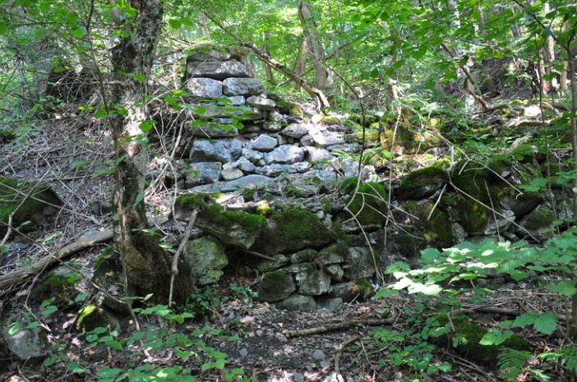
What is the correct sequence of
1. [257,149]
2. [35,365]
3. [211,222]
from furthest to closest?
[257,149] > [211,222] > [35,365]

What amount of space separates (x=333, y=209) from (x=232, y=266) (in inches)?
57.5

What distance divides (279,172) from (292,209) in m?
1.42

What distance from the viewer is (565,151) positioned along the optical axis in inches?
207

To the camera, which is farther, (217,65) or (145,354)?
(217,65)

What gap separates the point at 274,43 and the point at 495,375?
26.6 feet

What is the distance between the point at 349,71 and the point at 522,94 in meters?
4.38

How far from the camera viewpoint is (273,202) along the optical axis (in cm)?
456

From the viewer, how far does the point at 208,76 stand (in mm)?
6680

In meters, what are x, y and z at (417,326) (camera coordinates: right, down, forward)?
(1.18, 1.23, 3.40)

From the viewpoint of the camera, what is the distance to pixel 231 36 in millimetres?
6896

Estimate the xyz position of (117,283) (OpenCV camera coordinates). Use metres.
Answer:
(-1.61, 0.88, 3.49)

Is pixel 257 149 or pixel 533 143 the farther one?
pixel 257 149

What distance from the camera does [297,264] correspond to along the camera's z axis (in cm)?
417

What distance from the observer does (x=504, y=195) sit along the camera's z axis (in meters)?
5.08

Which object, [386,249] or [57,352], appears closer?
[57,352]

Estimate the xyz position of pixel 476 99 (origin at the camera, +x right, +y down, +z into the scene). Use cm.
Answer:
(373, -181, 749)

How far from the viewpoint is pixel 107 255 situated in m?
3.54

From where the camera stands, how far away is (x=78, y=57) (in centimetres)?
497

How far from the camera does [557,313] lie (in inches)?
130

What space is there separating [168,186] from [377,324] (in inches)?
137

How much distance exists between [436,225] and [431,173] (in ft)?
2.32

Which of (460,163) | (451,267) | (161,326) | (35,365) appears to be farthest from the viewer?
(460,163)
